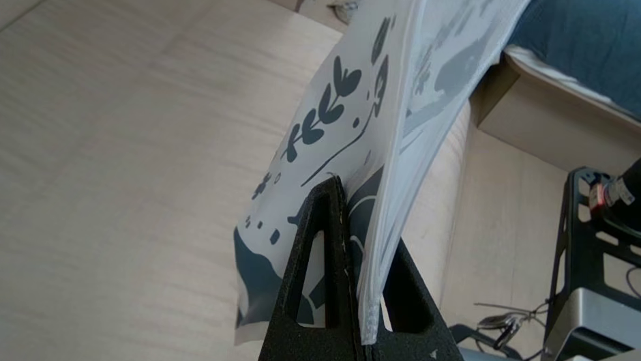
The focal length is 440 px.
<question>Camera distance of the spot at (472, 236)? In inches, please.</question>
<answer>Somewhere near 50.8 in.</answer>
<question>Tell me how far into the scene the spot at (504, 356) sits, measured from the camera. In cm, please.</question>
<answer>It's roughly 86.1 cm from the lens.</answer>
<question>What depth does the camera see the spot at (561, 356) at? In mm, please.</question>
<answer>I'd estimate 483 mm.</answer>
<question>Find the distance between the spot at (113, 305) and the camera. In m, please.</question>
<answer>Somewhere near 0.224 m.</answer>
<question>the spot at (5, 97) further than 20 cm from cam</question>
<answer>yes</answer>
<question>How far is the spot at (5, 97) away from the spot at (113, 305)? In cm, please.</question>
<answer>It's about 16.4 cm.</answer>
